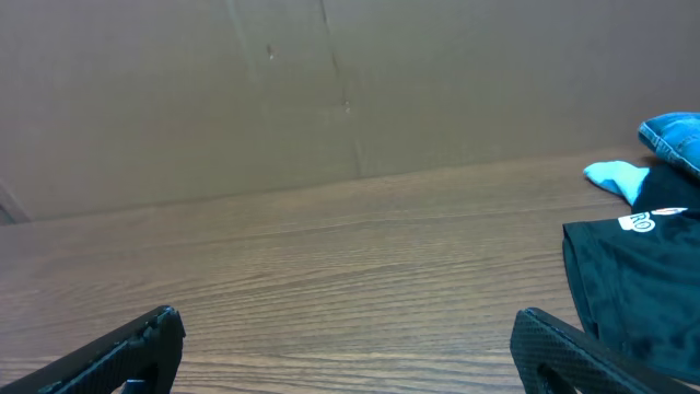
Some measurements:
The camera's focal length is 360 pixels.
Left or right: which way must the jaws travel to line up with the white logo near (638, 222)? Use a full sentence.
=> In the photo, the white logo near (638, 222) is found to the right of the gripper.
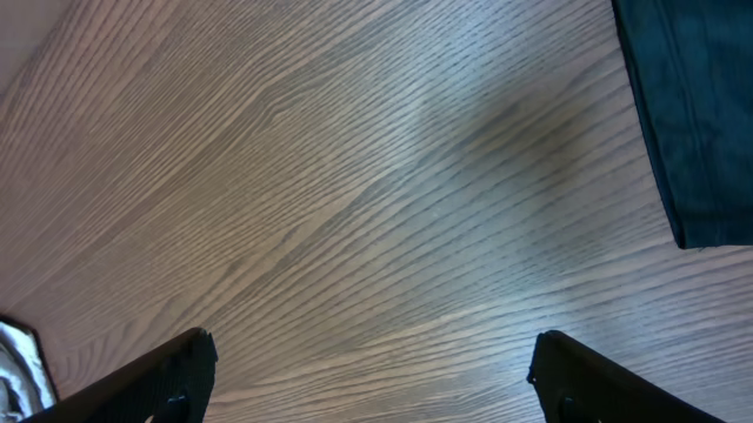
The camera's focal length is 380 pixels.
Left or right: which way must the jaws travel to line up with the garment near (686, 37)? Use a full sentence.
=> In the photo, the garment near (686, 37) is found to the right of the gripper.
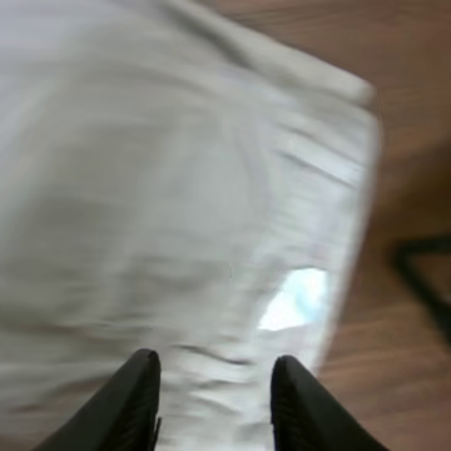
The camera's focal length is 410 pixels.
Left or right: which way must the jaws travel to line up with the beige cloth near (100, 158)? Use a full sentence.
=> In the photo, the beige cloth is found to the left of the gripper.
